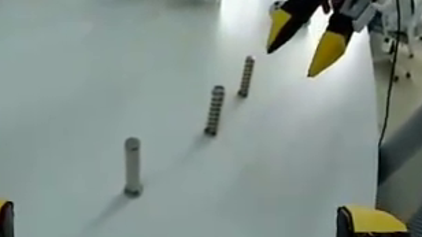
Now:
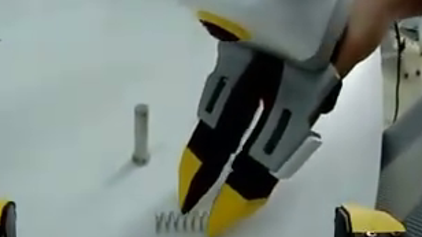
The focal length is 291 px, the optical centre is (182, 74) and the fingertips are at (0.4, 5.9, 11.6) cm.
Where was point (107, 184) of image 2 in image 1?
[101, 215]
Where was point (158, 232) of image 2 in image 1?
out of view
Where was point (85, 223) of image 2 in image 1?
out of view
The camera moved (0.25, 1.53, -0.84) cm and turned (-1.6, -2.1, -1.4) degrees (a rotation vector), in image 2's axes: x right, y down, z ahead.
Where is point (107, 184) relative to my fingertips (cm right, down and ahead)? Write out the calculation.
In image 1: (101, 215)
Lens distortion: too large to triangulate
Depth ≈ 22.1 cm
Right of the camera ≈ -6.2 cm
Down from the camera ≈ 9.0 cm
Offset = (right, down, depth) − fingertips = (-6.2, 9.0, 22.1) − (0.4, 5.9, 11.6) = (-6.6, 3.1, 10.5) cm
Would closing now pinch that exact spot? no
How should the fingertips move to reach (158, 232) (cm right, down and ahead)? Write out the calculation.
In image 1: out of view, so can't triangulate
Depth ≈ 18.7 cm
Right of the camera ≈ -1.8 cm
Down from the camera ≈ 11.4 cm
Offset = (right, down, depth) − fingertips = (-1.8, 11.4, 18.7) − (0.4, 5.9, 11.6) = (-2.2, 5.5, 7.1) cm
Would closing now pinch that exact spot? no
